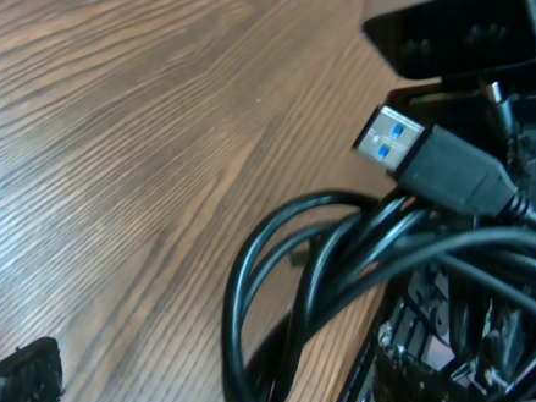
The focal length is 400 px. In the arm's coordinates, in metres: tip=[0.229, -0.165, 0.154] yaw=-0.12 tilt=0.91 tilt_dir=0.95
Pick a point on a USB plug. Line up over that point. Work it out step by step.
USB plug: pixel (405, 138)
Spot straight below the gripper: (71, 352)
Gap right in the picture ≈ 0.050 m
Gap up in the picture ≈ 0.063 m
Picture right, in the arm's axes = (cos(yaw), sin(yaw)) = (cos(-0.12), sin(-0.12)) = (0.993, -0.120)
Picture up, in the arm's axes = (-sin(yaw), cos(yaw)) = (0.120, 0.993)
Move = gap right · picture right + gap up · picture up = 0.050 · (0.993, -0.120) + 0.063 · (0.120, 0.993) = (0.057, 0.057) m
Goal = tip + move = (0.229, -0.165) + (0.057, 0.057) = (0.286, -0.108) m
Distance to move = √(0.057² + 0.057²) = 0.081 m
Lined up before moving (within 0.02 m)? 0.081 ≥ 0.02, so no
